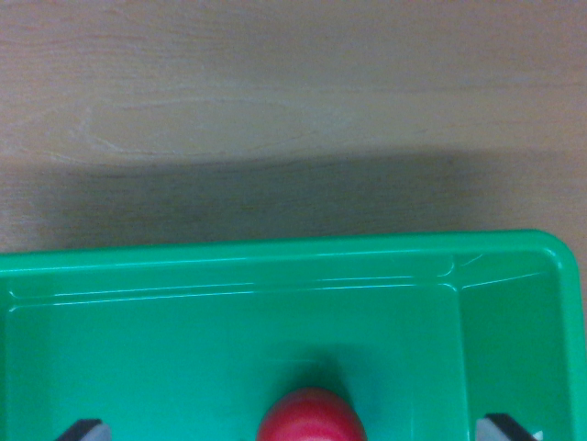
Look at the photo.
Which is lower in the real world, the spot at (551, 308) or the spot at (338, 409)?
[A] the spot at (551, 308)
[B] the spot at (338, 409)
B
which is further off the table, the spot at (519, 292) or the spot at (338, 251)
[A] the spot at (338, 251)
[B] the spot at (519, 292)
A
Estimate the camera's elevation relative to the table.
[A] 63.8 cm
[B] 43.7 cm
B
